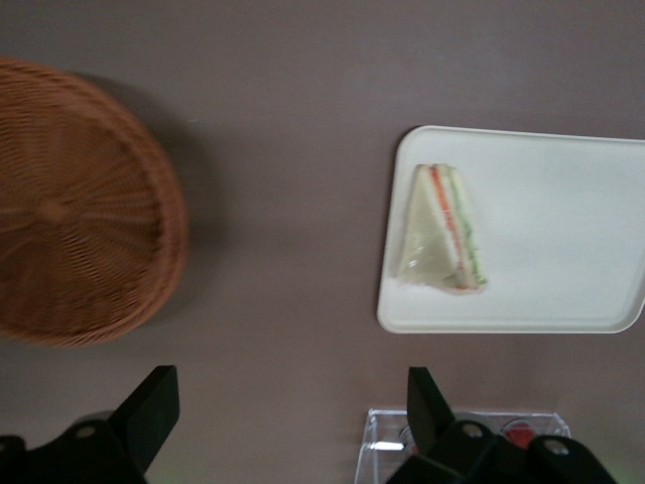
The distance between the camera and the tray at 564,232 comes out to 19.6 inches.
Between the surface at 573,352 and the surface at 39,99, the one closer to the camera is the surface at 39,99.
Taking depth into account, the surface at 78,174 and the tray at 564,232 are 22.7 inches apart.
